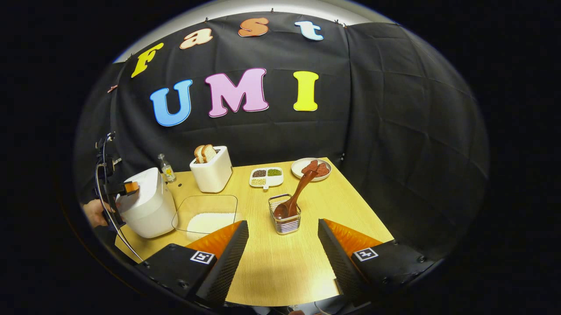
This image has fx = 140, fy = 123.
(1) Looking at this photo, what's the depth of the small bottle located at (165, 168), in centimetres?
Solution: Around 60.0 cm.
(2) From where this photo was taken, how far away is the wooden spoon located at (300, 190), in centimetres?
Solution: Roughly 37.3 cm from the viewpoint.
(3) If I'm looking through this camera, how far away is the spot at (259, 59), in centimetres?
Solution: The spot at (259, 59) sits about 61.8 cm away.
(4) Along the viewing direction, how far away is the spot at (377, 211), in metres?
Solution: 0.757 m, roughly.
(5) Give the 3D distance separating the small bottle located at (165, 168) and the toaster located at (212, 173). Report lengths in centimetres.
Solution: About 37.7 cm apart.
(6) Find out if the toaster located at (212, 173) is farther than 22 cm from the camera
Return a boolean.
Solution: true
